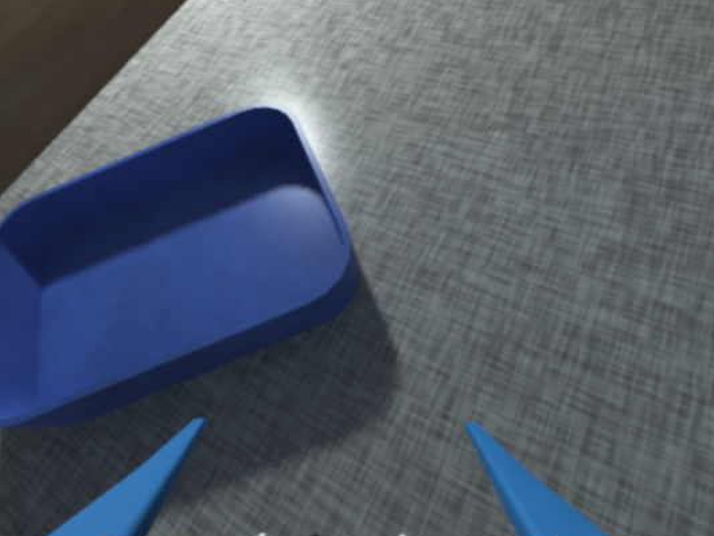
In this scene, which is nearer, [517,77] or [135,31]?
[517,77]

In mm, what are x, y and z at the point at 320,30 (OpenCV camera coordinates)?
(-38, -242, 344)

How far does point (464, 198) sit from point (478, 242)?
1.44 inches

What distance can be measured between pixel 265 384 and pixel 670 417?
217 millimetres

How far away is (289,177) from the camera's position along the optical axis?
10.30 inches

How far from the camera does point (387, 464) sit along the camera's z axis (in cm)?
16.9

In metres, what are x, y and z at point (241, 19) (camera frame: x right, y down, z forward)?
(-0.131, -0.278, 0.375)

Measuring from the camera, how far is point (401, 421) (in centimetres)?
17.8

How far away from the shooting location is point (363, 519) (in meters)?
0.160

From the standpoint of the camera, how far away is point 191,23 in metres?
0.387

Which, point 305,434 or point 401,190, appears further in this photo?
point 401,190

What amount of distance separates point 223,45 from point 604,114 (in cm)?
36.6

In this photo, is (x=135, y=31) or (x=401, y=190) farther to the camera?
(x=135, y=31)

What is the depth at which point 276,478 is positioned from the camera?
0.172 metres

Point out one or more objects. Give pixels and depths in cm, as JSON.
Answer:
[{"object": "tray", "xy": [156, 272], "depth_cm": 24.0}]

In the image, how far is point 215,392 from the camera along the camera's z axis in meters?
0.197

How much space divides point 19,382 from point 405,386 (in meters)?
0.255

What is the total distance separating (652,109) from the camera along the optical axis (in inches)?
9.72
